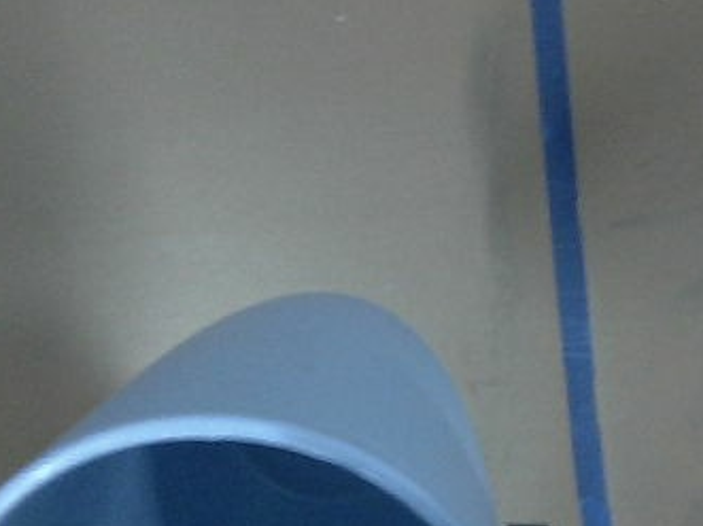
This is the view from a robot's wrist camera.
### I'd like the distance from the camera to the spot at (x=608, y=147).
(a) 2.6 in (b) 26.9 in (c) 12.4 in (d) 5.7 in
c

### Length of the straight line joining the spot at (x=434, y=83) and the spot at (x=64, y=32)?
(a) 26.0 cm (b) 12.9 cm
b

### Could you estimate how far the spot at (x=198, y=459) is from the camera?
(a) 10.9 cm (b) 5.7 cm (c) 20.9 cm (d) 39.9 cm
c

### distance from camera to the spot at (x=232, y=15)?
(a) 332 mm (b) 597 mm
a

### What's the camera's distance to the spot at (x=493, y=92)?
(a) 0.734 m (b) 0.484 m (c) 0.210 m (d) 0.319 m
d

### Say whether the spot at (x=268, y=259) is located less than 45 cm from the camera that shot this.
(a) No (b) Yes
b

